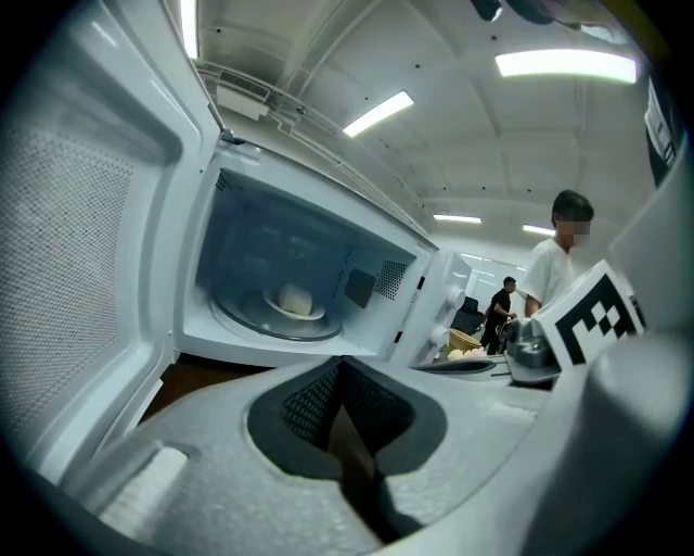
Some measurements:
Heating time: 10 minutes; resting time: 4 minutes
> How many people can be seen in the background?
Two people
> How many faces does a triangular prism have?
A triangular prism has five faces.
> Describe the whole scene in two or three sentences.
A white microwave stands with its door open, and inside it a pale, rounded item sits on a small plate. Dark gripper pads are in the foreground, with a black-and-white square marker off to the right. Two people are in the background of a bright room with long ceiling lights.
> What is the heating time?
The heating time is 10 minutes.
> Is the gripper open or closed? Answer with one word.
Open
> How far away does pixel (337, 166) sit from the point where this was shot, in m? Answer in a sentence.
In camera coordinates, pixel (337, 166) has a depth of 3.17 meters.
